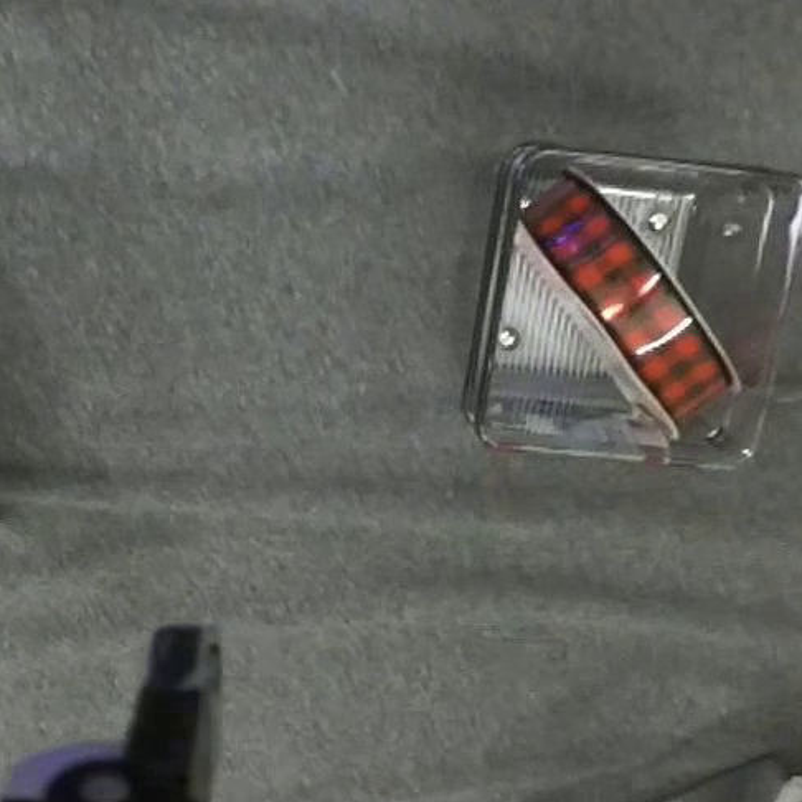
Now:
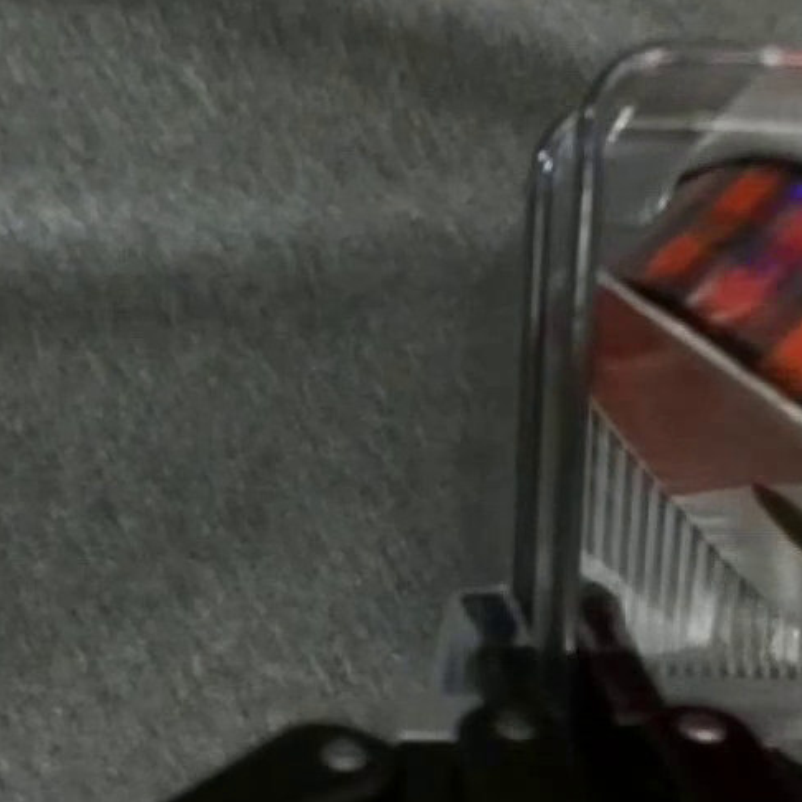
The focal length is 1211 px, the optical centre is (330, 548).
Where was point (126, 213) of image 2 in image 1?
[300, 150]
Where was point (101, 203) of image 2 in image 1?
[289, 146]
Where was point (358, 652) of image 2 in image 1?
[403, 359]
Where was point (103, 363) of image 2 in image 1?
[288, 222]
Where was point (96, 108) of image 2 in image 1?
[288, 96]
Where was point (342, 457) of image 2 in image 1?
[400, 266]
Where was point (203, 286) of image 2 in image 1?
[336, 184]
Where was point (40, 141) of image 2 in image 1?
[261, 114]
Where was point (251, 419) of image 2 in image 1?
[356, 248]
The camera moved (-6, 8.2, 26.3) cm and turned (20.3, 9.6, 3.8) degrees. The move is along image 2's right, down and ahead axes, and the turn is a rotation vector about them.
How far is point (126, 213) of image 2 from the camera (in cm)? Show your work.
Same point in image 1: (300, 150)
Lens distortion: small
Without the rotation = (300, 150) rotated by (-20.3, -9.6, -3.8) degrees = (87, 599)
Shift in y = 599 - 213 = 386 px
Pixels from centre = 599 - 548 = 51 px
Depth = (focal length * move down - pixels from centre * move ahead) / shift = (1211 * 8.2 - 51 * 26.3) / 386 = (9930.2 - 1341.3) / 386 = 8588.9 / 386 = 22.3 cm
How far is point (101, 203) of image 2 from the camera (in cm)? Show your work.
Same point in image 1: (289, 146)
Lens distortion: small
Without the rotation = (289, 146) rotated by (-20.3, -9.6, -3.8) degrees = (76, 596)
Shift in y = 596 - 203 = 393 px
Pixels from centre = 596 - 548 = 48 px
Depth = (focal length * move down - pixels from centre * move ahead) / shift = (1211 * 8.2 - 48 * 26.3) / 393 = (9930.2 - 1262.4) / 393 = 8667.8 / 393 = 22.1 cm
